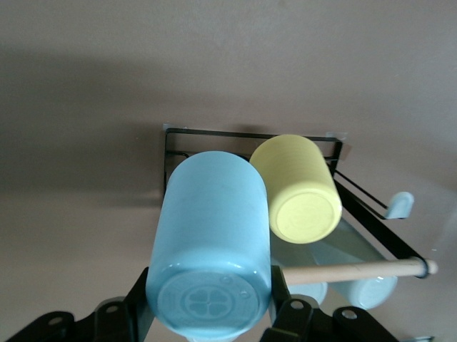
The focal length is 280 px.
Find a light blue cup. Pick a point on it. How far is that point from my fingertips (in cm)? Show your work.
Where the fingertips would meet: at (213, 278), depth ~ 16.4 cm
Light blue cup: at (208, 285), depth ~ 11.7 cm
Forward = object depth - fingertip depth = 11.7 - 16.4 = -4.7 cm
Right of the fingertips ~ 0.1 cm
Down from the fingertips ~ -1.5 cm
Distance = sqrt(forward**2 + right**2 + down**2) = sqrt((-4.7)**2 + 0.1**2 + (-1.5)**2) = 4.9 cm
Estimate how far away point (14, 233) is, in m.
0.332
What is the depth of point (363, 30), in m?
0.320
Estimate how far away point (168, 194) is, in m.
0.169
